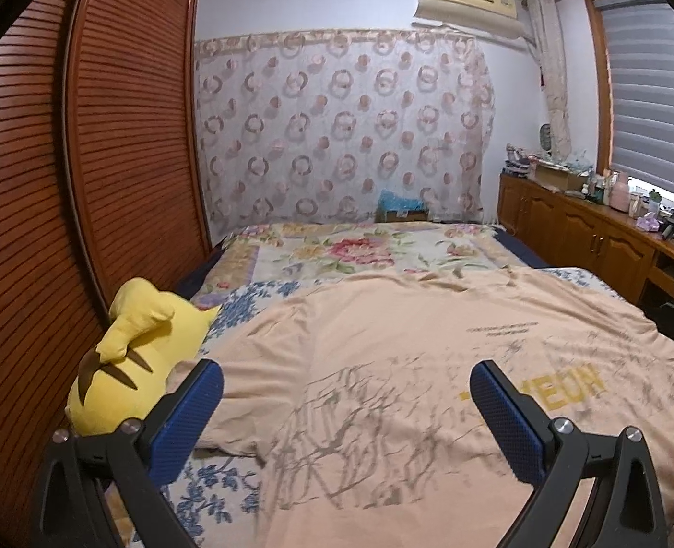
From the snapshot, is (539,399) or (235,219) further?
(235,219)

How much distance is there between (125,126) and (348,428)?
3.061ft

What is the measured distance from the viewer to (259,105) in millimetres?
1823

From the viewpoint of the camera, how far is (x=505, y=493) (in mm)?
146

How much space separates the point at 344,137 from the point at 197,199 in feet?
4.006

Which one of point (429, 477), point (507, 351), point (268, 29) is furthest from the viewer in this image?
point (268, 29)

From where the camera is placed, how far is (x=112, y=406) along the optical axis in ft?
1.074

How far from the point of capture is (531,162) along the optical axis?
5.446ft

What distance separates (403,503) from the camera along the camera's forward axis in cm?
15.7

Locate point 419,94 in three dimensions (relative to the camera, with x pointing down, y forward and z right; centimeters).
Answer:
(-132.5, 182.4, 59.0)

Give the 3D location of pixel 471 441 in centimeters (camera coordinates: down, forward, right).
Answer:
(13.7, 19.6, 11.0)

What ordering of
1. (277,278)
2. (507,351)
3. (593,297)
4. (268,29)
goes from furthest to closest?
(268,29) → (277,278) → (593,297) → (507,351)

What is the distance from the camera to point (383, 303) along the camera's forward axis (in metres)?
0.388

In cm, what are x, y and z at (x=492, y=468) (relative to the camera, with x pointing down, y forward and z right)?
(15.1, 16.9, 12.0)

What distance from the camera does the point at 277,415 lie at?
236mm

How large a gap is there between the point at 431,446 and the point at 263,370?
0.177 meters

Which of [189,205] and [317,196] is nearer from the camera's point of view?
[189,205]

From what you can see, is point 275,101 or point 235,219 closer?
point 275,101

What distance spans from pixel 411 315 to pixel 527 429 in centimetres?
30.7

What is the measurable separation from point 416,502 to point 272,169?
216.5 centimetres

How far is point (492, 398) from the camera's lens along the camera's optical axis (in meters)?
0.084

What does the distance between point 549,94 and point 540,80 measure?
35.8 cm

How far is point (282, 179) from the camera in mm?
2080
